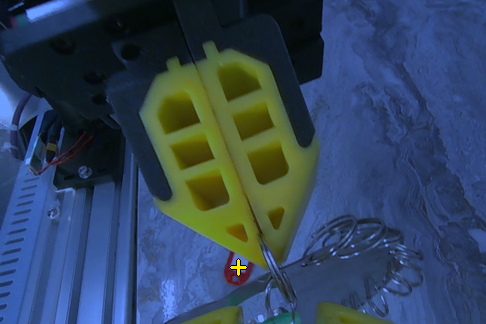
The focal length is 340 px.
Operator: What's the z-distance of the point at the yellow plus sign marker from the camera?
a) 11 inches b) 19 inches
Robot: a) 11 inches
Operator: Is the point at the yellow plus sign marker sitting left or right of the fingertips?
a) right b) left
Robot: b) left
